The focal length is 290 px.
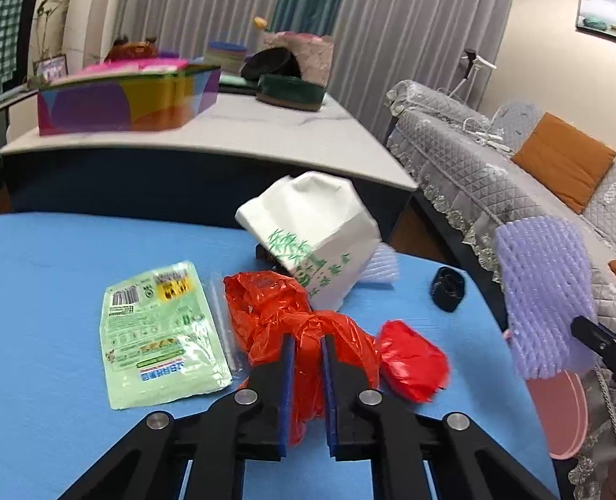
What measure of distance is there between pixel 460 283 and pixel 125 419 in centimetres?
37.7

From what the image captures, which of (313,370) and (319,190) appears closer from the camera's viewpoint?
(313,370)

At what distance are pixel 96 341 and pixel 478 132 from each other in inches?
73.48

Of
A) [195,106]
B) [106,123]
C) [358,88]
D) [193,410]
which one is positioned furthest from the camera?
[358,88]

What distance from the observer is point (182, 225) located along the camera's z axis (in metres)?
0.317

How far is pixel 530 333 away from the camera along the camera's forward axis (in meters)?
0.174

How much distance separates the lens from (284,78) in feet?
1.682

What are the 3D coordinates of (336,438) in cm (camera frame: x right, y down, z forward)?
(0.7, 4.7, 6.0)

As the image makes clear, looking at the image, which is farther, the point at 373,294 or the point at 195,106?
the point at 195,106

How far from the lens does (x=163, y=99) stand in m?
0.265

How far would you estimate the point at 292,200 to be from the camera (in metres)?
0.236

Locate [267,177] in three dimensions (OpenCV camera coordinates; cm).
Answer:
(-4.3, -7.8, 29.8)

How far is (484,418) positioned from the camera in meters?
0.202

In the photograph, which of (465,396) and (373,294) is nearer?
(465,396)

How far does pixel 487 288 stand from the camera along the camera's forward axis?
2.461ft

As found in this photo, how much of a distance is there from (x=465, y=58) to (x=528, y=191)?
1.709 metres

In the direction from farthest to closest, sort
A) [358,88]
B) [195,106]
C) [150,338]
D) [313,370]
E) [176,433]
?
[358,88], [195,106], [150,338], [313,370], [176,433]

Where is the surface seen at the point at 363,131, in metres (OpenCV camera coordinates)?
(0.103, -0.226, 0.504)

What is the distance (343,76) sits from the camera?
5.881 feet

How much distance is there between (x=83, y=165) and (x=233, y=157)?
0.637ft

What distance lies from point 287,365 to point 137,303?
0.182 metres

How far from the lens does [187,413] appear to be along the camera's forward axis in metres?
0.163

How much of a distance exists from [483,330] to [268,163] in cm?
32.1
